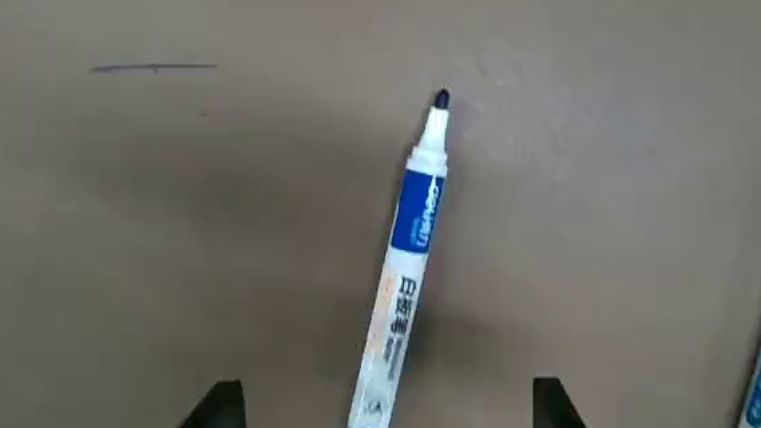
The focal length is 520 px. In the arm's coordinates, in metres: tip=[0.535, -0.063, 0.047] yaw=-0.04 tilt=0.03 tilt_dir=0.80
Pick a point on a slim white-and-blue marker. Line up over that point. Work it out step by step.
Slim white-and-blue marker: pixel (397, 282)
Spot straight below the gripper: (396, 347)
Gap right in the image ~ 0.000 m
Gap up in the image ~ 0.024 m
Image right, in the arm's axes = (cos(yaw), sin(yaw)) = (cos(-0.04), sin(-0.04)) = (0.999, -0.040)
Image up, in the arm's axes = (-sin(yaw), cos(yaw)) = (0.040, 0.999)
Move = gap right * image right + gap up * image up = 0.000 * (0.999, -0.040) + 0.024 * (0.040, 0.999) = (0.001, 0.024) m
Target = tip + move = (0.535, -0.063) + (0.001, 0.024) = (0.536, -0.039) m
Distance to move = sqrt(0.001**2 + 0.024**2) = 0.024 m
Lined up before the move (within 0.02 m)? 0.024 >= 0.02, so no
